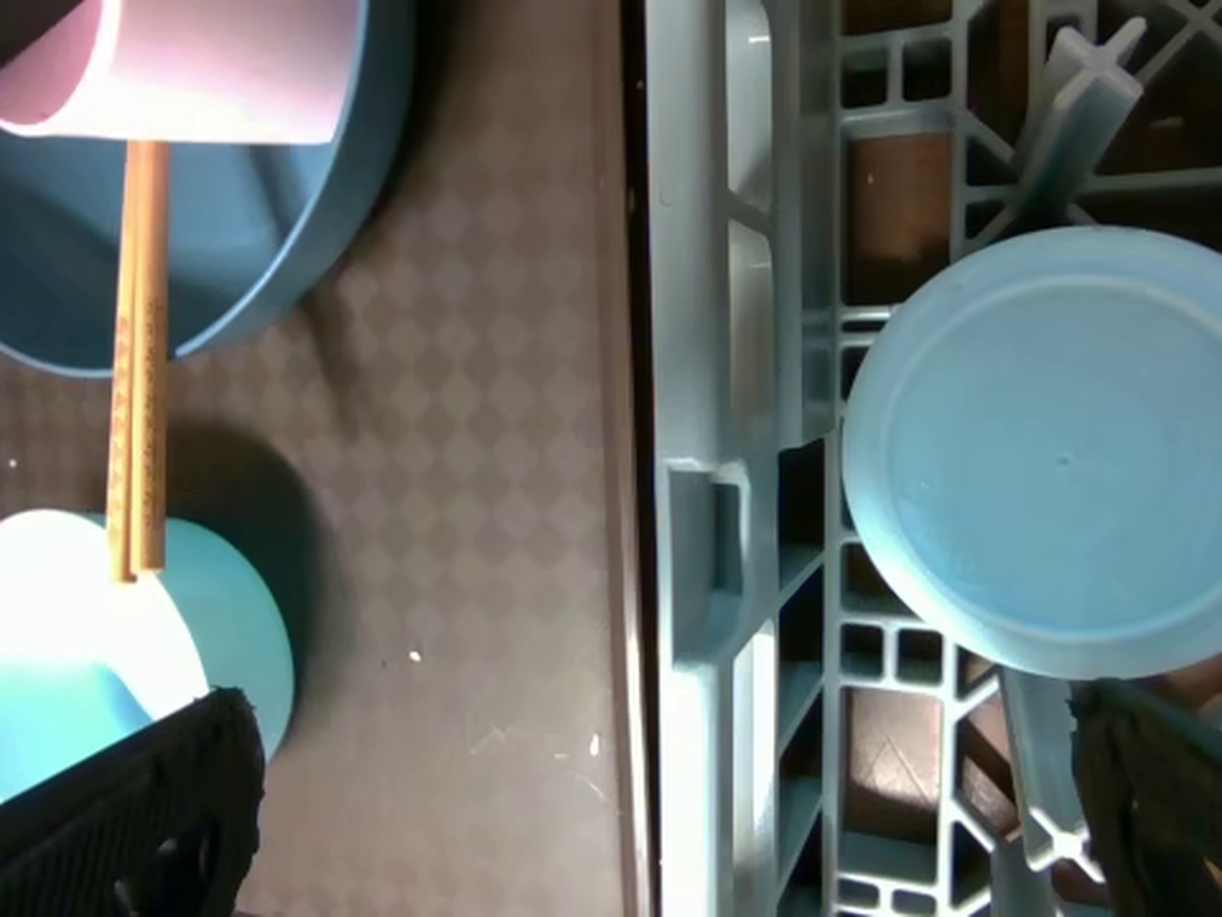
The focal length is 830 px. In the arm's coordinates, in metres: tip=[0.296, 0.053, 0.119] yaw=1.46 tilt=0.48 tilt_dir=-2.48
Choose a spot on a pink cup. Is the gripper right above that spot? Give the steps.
Pink cup: pixel (189, 72)
Spot straight below the gripper: (730, 656)
Gap right in the image ≈ -0.132 m
Gap up in the image ≈ 0.111 m
Image right, in the arm's axes = (cos(yaw), sin(yaw)) = (cos(1.46), sin(1.46)) = (0.111, 0.994)
Image up, in the arm's axes = (-sin(yaw), cos(yaw)) = (-0.994, 0.111)
Move = gap right * image right + gap up * image up = -0.132 * (0.111, 0.994) + 0.111 * (-0.994, 0.111) = (-0.125, -0.119) m
New position = tip + move = (0.296, 0.053) + (-0.125, -0.119) = (0.171, -0.066) m
Distance to move = sqrt((-0.125)^2 + (-0.119)^2) = 0.173 m
Lined up (within 0.02 m)? 0.173 >= 0.02, so no
